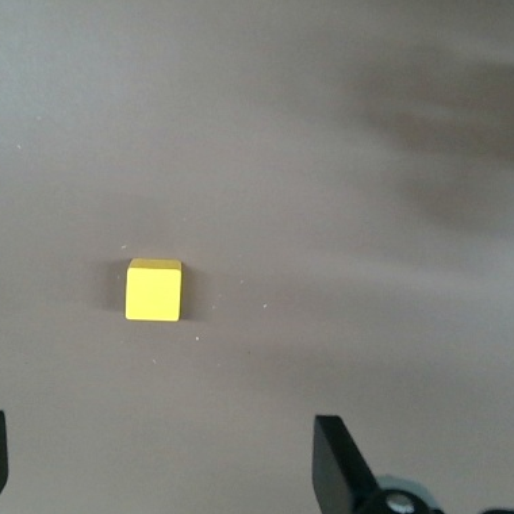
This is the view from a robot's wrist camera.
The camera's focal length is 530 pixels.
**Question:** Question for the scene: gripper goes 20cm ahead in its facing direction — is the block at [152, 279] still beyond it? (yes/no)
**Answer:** yes

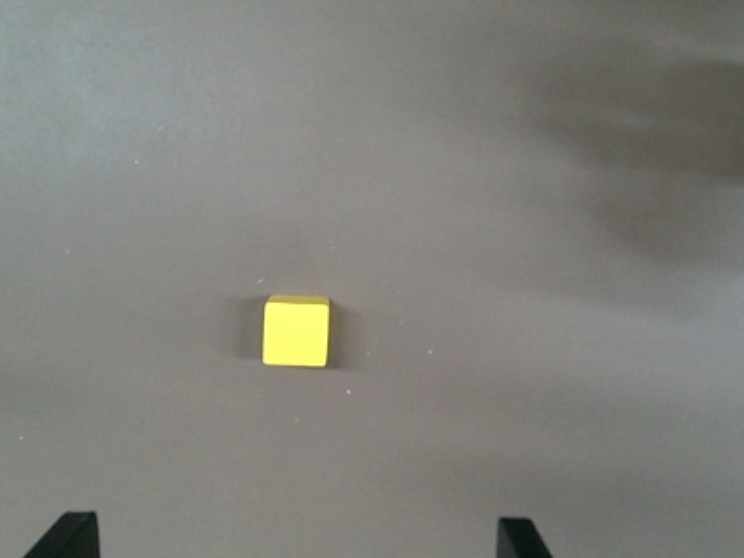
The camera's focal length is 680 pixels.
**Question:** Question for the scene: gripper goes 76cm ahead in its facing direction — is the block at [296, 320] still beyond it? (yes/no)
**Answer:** no

